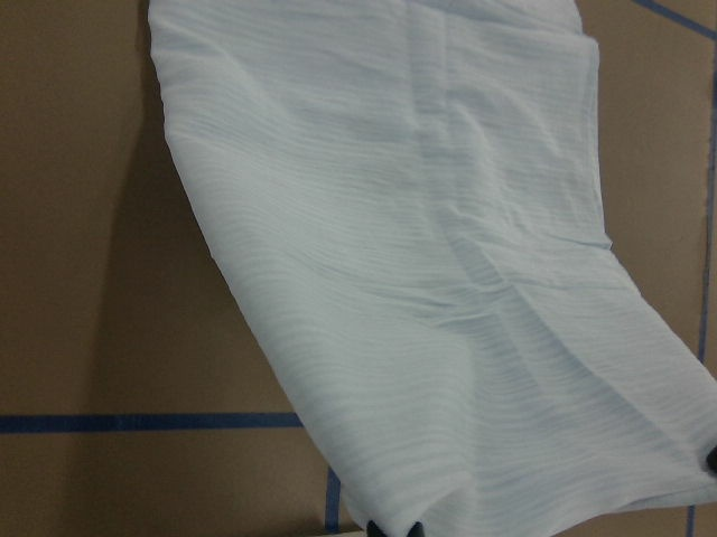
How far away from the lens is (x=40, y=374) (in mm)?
288

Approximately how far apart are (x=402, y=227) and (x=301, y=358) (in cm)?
17.4

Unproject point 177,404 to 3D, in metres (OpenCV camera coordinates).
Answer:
(-0.110, 0.081, 0.317)

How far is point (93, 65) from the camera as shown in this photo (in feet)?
0.989

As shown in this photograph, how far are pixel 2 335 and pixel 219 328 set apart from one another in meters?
0.115

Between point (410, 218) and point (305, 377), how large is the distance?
189 millimetres

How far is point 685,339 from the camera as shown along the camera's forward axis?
1.692 ft

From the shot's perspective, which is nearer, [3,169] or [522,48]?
[3,169]

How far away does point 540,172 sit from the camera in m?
0.431

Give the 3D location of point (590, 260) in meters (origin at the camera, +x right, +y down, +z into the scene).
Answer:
(0.200, -0.010, 0.450)

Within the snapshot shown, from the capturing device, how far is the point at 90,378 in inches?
11.73

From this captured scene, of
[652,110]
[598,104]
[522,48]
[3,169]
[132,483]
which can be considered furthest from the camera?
[652,110]

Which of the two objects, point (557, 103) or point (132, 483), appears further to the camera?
point (557, 103)

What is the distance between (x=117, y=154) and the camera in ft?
1.007

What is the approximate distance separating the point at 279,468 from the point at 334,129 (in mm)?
228

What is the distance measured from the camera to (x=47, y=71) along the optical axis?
29.2 cm

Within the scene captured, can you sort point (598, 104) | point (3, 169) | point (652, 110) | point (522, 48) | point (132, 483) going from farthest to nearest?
1. point (652, 110)
2. point (598, 104)
3. point (522, 48)
4. point (132, 483)
5. point (3, 169)

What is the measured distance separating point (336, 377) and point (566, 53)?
384 millimetres

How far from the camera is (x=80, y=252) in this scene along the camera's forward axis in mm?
298

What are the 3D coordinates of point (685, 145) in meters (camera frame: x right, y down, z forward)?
(0.328, -0.126, 0.522)

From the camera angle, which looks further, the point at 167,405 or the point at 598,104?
the point at 598,104

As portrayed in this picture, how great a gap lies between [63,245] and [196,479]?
16.0 cm

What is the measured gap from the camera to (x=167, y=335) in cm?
31.7
